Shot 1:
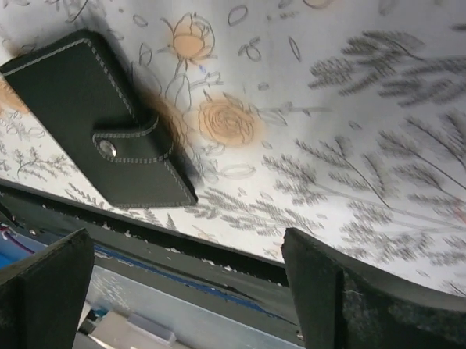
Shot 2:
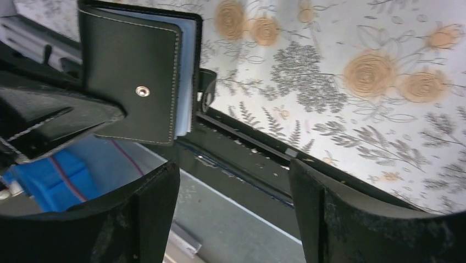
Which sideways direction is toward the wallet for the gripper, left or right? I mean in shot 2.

left

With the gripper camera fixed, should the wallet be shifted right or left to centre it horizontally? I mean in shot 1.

right

